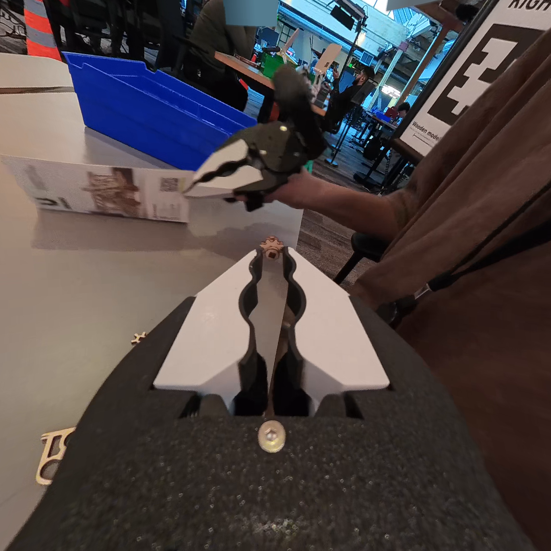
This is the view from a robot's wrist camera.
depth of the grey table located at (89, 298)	0.221m
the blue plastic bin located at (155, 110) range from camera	0.389m
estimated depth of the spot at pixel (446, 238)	0.246m
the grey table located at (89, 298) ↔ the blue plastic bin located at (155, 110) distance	0.345m
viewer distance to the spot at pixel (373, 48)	4.909m
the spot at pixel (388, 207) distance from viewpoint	0.414m
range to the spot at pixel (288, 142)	0.293m
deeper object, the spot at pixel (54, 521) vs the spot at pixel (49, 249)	The spot at pixel (49, 249)
